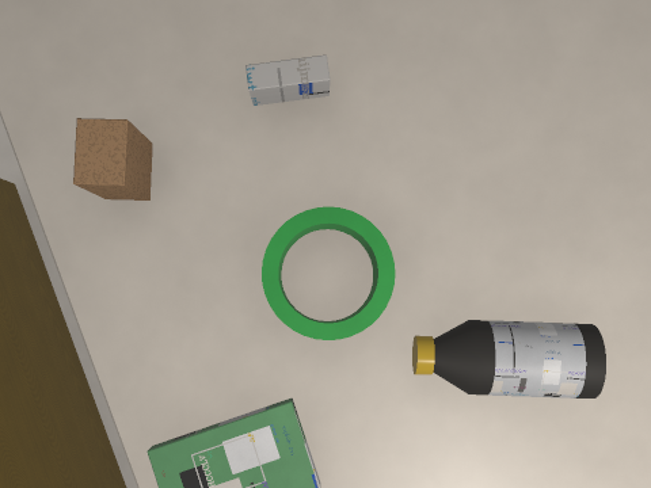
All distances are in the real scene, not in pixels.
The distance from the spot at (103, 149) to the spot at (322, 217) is 167 millimetres.
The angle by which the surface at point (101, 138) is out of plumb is 90°.
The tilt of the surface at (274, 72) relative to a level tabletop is 0°.
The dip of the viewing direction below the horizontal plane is 86°.
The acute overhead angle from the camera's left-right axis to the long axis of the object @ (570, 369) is 2°.
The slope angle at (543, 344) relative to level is 27°.
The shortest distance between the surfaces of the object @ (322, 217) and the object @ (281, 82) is 98 millimetres.
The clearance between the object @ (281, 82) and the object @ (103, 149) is 90 millimetres.
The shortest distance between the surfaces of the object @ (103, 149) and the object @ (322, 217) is 109 millimetres.
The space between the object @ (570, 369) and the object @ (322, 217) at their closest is 33 millimetres.
